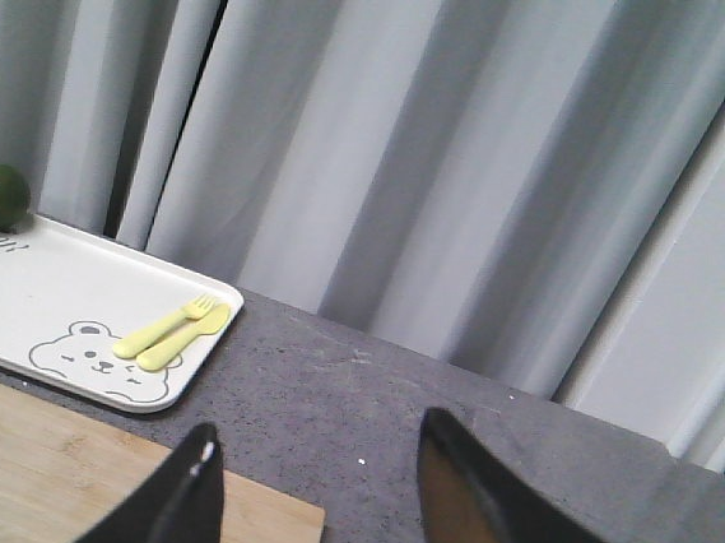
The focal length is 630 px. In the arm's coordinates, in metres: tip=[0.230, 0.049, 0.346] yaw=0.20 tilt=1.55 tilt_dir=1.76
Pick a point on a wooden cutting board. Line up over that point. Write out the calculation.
Wooden cutting board: pixel (15, 474)
Going straight down, the gripper lands: below the image
Gap right in the image ≈ -0.130 m
Gap up in the image ≈ 0.211 m
Image right, in the arm's axes = (cos(yaw), sin(yaw)) = (cos(0.20), sin(0.20)) = (0.980, 0.199)
Image up, in the arm's axes = (-sin(yaw), cos(yaw)) = (-0.199, 0.980)
Move = gap right · image right + gap up · image up = -0.130 · (0.980, 0.199) + 0.211 · (-0.199, 0.980) = (-0.169, 0.181) m
Goal = tip + move = (0.230, 0.049) + (-0.169, 0.181) = (0.061, 0.230) m
Length of the move = √((-0.169)² + 0.181²) = 0.248 m
Already lined up (within 0.02 m)? 0.248 ≥ 0.02, so no
